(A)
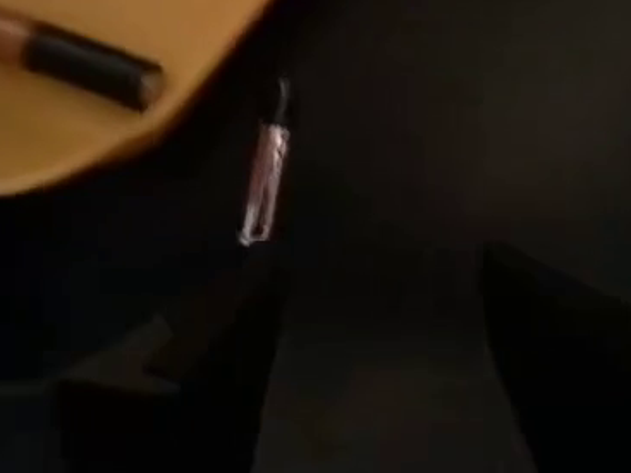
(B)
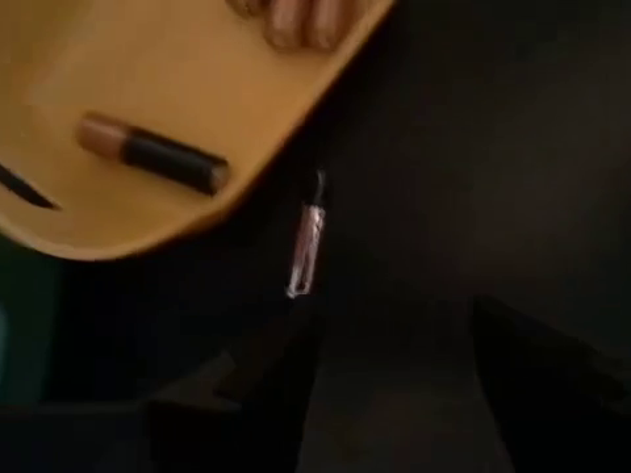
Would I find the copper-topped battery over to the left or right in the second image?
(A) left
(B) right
A
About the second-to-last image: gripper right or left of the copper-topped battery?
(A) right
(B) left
A
